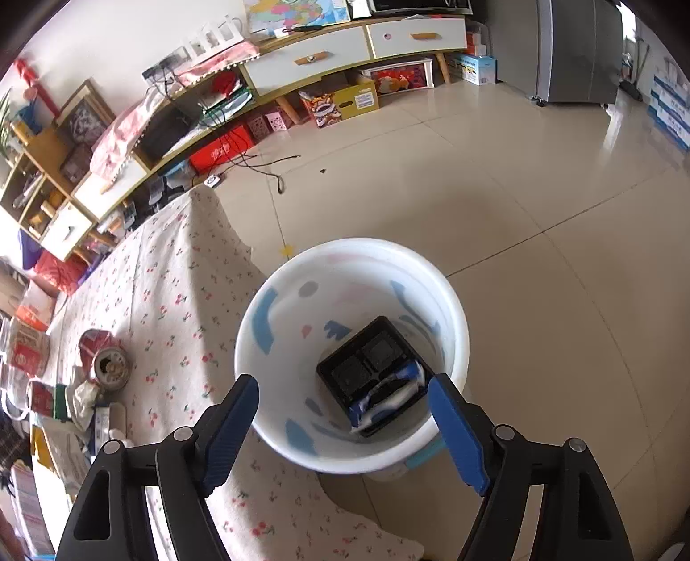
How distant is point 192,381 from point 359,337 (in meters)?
0.213

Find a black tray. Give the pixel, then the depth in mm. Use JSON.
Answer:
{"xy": [364, 365], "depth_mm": 350}

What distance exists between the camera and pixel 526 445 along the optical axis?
0.057m

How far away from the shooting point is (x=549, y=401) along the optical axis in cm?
36.2

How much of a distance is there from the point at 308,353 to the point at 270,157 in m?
0.870

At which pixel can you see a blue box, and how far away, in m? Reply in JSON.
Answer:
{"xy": [389, 397], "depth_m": 0.277}

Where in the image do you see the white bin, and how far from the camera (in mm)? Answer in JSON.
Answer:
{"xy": [271, 385], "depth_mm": 235}

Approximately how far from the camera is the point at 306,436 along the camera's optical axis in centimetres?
20.3

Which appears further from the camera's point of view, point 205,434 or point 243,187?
point 243,187

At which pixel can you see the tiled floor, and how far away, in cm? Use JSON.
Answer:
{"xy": [543, 193], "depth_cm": 58.8}

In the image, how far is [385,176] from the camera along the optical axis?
2.406 ft

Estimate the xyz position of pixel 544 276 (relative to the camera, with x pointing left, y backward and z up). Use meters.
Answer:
(-0.428, -0.480, 0.019)

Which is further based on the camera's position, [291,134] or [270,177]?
[291,134]

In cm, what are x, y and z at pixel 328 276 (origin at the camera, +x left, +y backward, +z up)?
(1.6, -26.8, 0.4)

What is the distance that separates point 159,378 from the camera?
20.9 centimetres

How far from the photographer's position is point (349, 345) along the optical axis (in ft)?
1.147

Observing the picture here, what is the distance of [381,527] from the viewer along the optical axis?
32.6cm

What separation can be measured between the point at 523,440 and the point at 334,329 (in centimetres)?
29.6

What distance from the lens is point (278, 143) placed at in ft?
3.277

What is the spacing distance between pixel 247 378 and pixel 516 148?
96.9cm

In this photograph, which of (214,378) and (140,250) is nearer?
(214,378)
